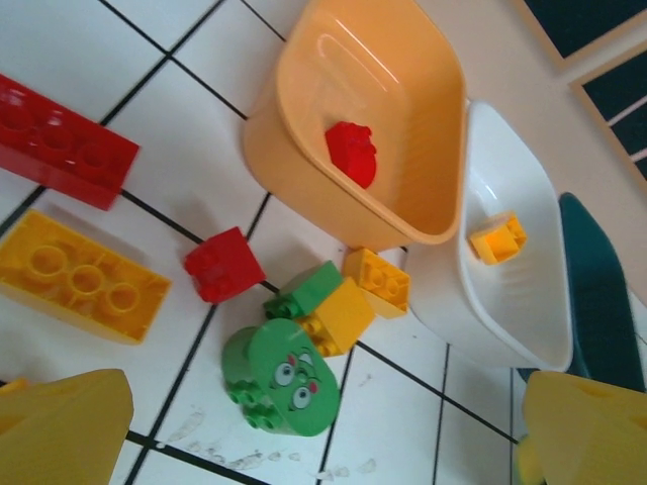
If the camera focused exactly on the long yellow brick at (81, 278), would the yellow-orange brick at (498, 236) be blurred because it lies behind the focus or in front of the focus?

behind the focus

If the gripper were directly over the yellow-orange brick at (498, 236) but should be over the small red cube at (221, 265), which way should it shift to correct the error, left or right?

left

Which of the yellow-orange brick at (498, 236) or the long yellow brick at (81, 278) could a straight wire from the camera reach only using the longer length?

the yellow-orange brick

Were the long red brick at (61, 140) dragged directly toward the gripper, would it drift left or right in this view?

right

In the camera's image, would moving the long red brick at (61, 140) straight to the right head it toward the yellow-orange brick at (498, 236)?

yes

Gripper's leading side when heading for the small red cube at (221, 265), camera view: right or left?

left

